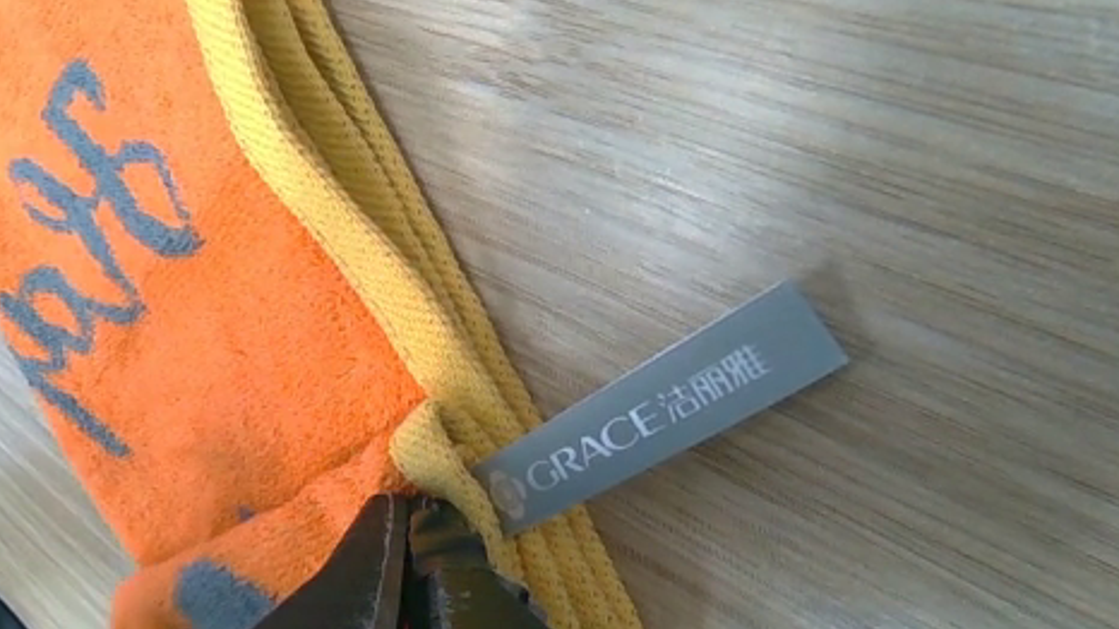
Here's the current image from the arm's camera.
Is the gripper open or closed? Closed, or nearly so
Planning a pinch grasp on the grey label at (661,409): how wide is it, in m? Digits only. 0.012
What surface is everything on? A wood-grain surface
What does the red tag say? The tag is grey, not red, and it reads "GRACE 洁丽雅".
